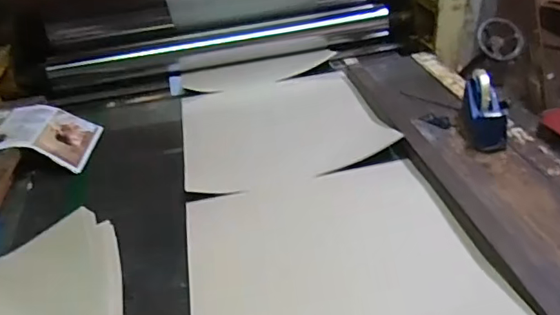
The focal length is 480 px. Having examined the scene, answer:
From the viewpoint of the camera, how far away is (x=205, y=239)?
0.83 meters

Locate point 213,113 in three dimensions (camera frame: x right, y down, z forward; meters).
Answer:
(-0.169, -0.113, 1.223)

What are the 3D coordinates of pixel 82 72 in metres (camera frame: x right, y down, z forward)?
(-0.591, -0.255, 1.424)

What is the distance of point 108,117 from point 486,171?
893 millimetres

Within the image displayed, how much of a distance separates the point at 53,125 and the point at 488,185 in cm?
93.8

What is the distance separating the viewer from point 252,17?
1.45 metres

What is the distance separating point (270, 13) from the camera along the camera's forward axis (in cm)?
143.9

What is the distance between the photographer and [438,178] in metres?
0.85

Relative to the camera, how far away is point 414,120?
1083 millimetres

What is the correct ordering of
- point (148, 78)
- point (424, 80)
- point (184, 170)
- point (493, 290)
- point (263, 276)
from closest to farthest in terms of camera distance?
point (493, 290)
point (263, 276)
point (184, 170)
point (424, 80)
point (148, 78)

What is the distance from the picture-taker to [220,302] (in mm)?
732

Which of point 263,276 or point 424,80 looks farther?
point 424,80

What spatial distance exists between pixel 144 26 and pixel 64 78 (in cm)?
27.8

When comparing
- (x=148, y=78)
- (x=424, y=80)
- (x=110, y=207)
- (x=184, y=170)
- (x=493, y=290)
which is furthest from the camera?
(x=148, y=78)

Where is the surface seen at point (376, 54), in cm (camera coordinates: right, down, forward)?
(29.2, -31.4, 144.4)

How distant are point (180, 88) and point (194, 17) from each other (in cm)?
22.4

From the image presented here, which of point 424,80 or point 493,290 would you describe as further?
point 424,80

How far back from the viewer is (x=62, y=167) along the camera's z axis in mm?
1035

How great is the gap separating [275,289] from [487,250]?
1.065ft

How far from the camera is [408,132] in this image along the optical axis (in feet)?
3.17

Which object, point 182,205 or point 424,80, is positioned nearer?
point 182,205

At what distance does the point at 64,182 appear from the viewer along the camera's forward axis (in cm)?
103.8

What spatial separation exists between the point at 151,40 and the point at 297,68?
1.471ft
